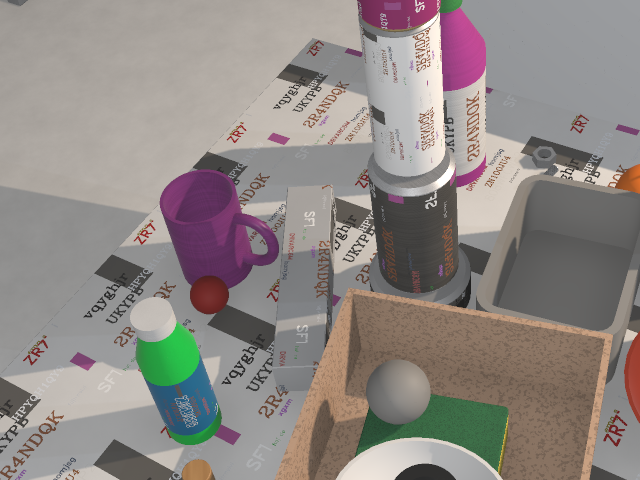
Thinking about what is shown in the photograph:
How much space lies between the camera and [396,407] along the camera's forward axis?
69.7 centimetres

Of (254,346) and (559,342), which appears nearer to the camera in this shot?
(559,342)

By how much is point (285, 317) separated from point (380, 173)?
15.5cm

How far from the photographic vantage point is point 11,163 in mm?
2015

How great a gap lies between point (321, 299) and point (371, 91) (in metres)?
0.209

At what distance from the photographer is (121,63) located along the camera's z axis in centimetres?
219.5

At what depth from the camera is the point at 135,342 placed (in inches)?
33.94

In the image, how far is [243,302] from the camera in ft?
2.877

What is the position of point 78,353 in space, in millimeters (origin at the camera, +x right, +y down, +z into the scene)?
(-209, 98, 862)

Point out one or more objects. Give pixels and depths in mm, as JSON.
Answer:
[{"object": "ball", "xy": [398, 392], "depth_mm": 696}, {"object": "box", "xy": [304, 286], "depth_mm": 835}]

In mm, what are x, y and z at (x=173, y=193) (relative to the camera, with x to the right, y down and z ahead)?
(-127, -40, 867)

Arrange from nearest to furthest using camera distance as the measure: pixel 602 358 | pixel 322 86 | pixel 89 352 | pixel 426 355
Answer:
pixel 602 358 → pixel 426 355 → pixel 89 352 → pixel 322 86

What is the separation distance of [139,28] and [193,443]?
5.423 ft

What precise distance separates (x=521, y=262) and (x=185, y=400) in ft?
1.040

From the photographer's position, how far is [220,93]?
2.082m

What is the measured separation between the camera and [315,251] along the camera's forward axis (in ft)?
2.821

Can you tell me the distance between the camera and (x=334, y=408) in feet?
2.537

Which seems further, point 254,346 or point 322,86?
point 322,86
